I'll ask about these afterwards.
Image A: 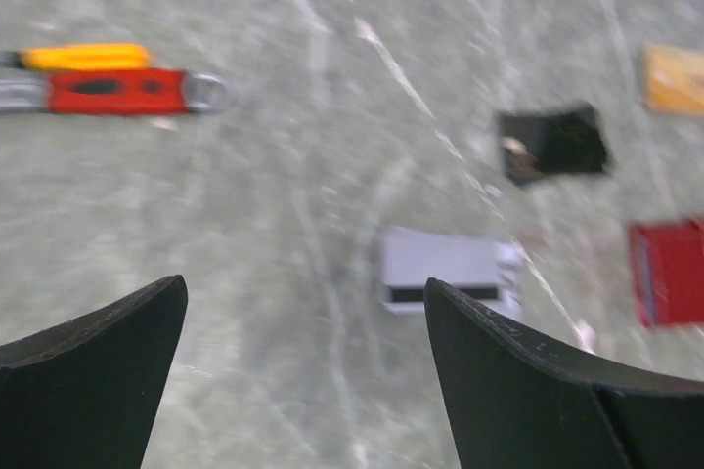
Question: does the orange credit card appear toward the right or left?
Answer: right

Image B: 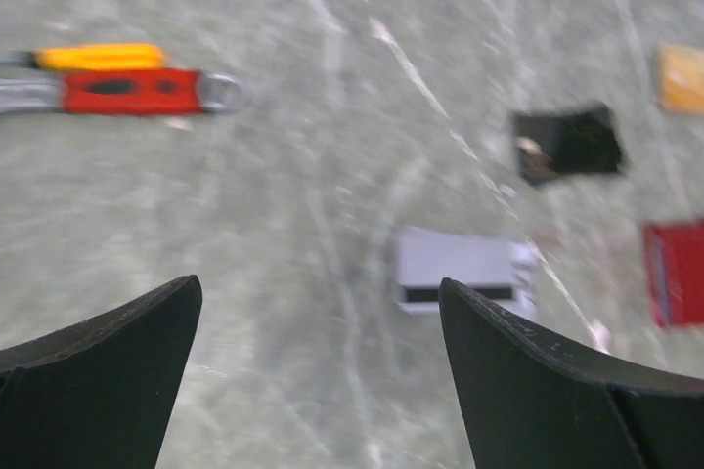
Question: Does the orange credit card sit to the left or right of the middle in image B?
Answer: right

